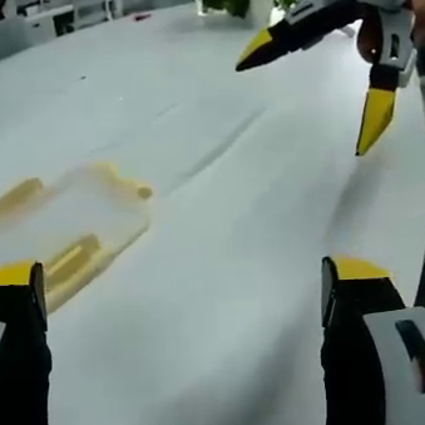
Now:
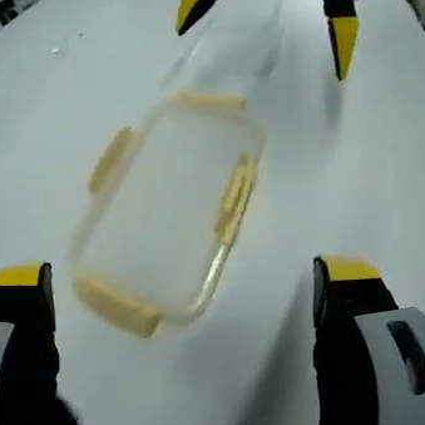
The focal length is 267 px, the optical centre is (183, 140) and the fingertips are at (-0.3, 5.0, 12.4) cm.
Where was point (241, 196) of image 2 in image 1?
[89, 259]
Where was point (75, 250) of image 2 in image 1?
out of view
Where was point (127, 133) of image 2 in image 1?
[35, 183]
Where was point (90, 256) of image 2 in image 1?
out of view
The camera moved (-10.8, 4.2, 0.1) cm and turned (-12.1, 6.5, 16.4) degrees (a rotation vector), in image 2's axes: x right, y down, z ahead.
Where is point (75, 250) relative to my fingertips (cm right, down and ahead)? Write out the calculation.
In image 1: out of view, so can't triangulate
Depth ≈ 18.3 cm
Right of the camera ≈ -8.4 cm
Down from the camera ≈ 8.5 cm
From the fingertips = (right, down, depth) − fingertips = (-8.4, 8.5, 18.3) − (-0.3, 5.0, 12.4) = (-8.1, 3.5, 5.9) cm
Would the fingertips close on that exact spot? no
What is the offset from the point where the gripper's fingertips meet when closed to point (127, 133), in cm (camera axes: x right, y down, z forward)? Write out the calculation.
In image 1: (35, 183)
Lens distortion: too large to triangulate
Depth ≈ 21.0 cm
Right of the camera = (x − centre x) × depth / focal length = (127 − 183) × 21.0 / 267 = -4.4 cm
Down from the camera = (y − centre y) × depth / focal length = (133 − 140) × 21.0 / 267 = -0.6 cm
From the fingertips = (right, down, depth) − fingertips = (-4.4, -0.6, 21.0) − (-0.3, 5.0, 12.4) = (-4.1, -5.6, 8.6) cm
Would the fingertips close on that exact spot? no
